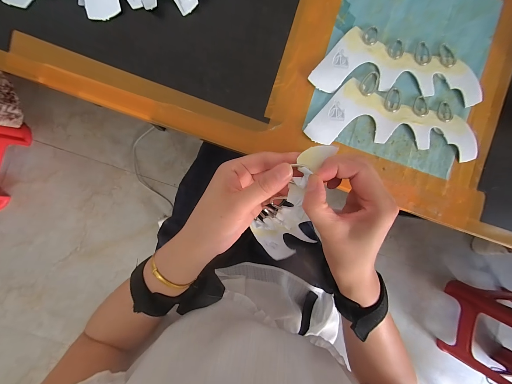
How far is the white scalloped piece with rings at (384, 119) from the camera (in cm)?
27.9
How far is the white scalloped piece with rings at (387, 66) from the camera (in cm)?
28.0
